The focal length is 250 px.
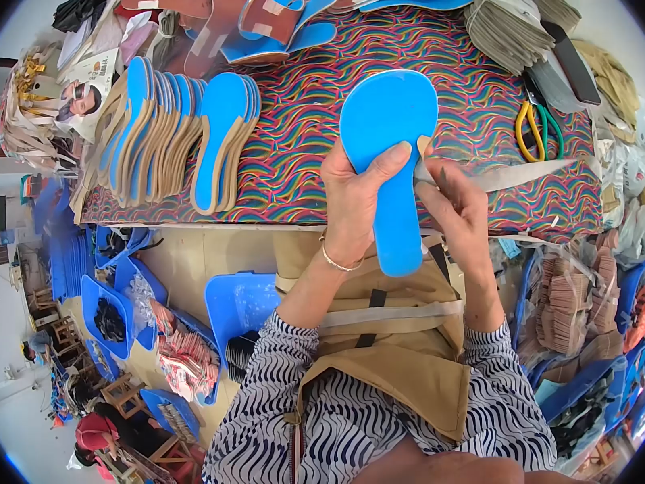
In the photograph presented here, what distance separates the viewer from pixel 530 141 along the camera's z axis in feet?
0.85

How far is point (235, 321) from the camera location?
114.5cm

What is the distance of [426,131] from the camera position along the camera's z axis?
0.19m

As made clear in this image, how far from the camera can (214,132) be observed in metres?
0.33

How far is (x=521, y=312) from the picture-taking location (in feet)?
2.37

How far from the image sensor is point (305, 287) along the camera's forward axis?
299 mm

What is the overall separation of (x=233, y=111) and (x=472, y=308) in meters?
0.44

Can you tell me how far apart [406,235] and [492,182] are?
152mm

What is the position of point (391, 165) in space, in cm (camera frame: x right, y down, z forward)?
(6.1, -6.8, 20.8)

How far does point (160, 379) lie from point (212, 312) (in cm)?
121.6

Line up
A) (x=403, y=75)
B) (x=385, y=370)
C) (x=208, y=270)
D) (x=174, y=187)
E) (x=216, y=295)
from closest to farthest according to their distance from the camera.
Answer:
(x=403, y=75), (x=385, y=370), (x=174, y=187), (x=216, y=295), (x=208, y=270)

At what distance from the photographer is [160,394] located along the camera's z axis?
53.61 inches

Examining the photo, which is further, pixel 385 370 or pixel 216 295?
pixel 216 295

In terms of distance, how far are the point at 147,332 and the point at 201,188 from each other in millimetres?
1568

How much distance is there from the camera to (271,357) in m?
0.30

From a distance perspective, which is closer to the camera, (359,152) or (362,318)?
(359,152)

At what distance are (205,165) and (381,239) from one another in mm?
280

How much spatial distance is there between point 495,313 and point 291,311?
0.921 ft

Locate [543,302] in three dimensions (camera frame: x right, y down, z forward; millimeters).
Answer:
(862, 242, 654)

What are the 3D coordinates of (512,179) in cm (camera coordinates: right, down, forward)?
(25.5, -8.3, 25.3)

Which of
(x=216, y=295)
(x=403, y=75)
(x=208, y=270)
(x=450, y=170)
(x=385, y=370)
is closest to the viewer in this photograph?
(x=403, y=75)

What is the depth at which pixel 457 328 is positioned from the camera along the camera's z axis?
41.9cm
